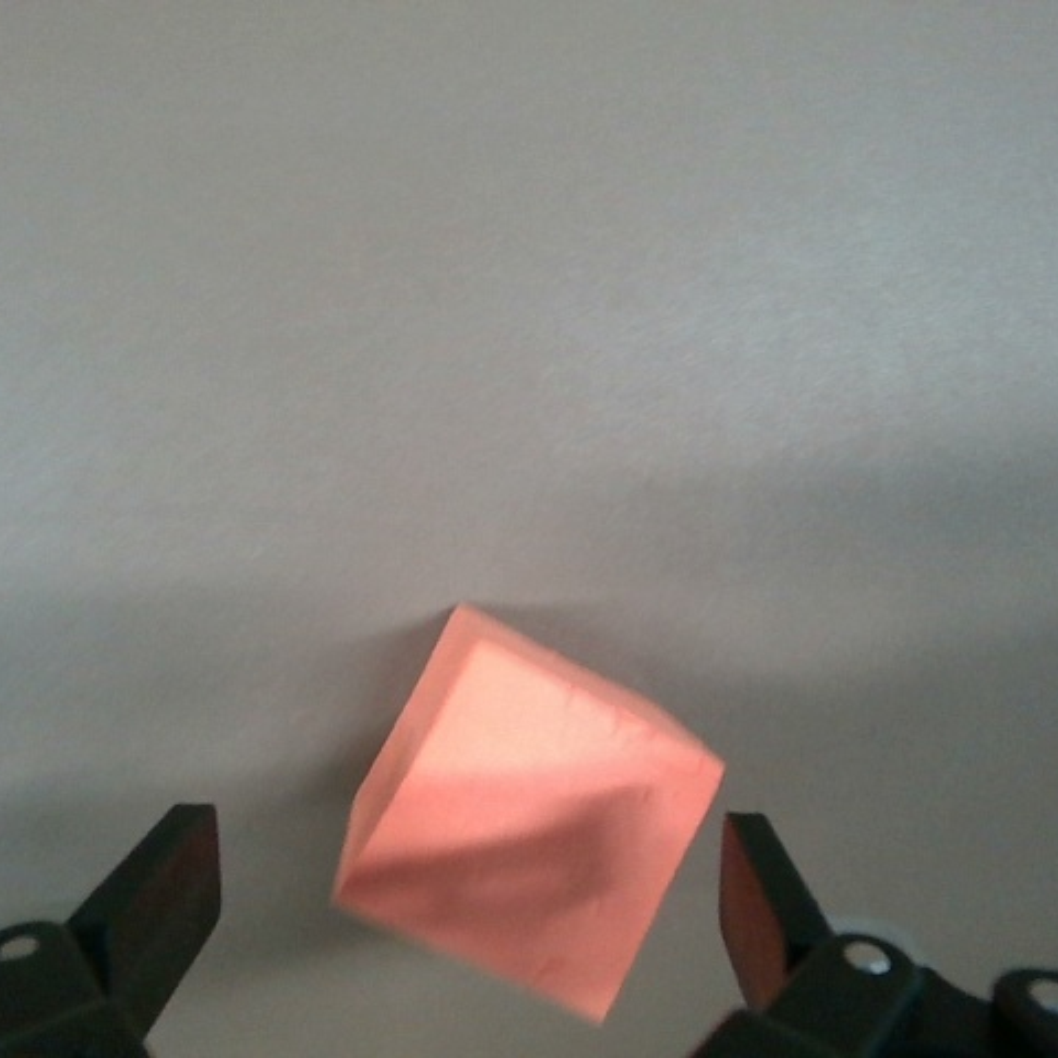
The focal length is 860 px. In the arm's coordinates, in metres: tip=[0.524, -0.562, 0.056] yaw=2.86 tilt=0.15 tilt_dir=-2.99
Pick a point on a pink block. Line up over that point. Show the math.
Pink block: pixel (530, 805)
Where the gripper would land: (471, 861)
Offset right in the image ≈ 0.012 m
Offset up in the image ≈ 0.011 m
Image right, in the arm's axes = (cos(yaw), sin(yaw)) = (cos(2.86), sin(2.86)) = (-0.961, 0.278)
Image up, in the arm's axes = (-sin(yaw), cos(yaw)) = (-0.278, -0.961)
Move = offset right × image right + offset up × image up = 0.012 × (-0.961, 0.278) + 0.011 × (-0.278, -0.961) = (-0.015, -0.007) m
Goal = tip + move = (0.524, -0.562) + (-0.015, -0.007) = (0.509, -0.569) m
Length of the move = √((-0.015)² + (-0.007)²) = 0.017 m
Lined up already (within 0.02 m)? 0.017 < 0.02, so yes
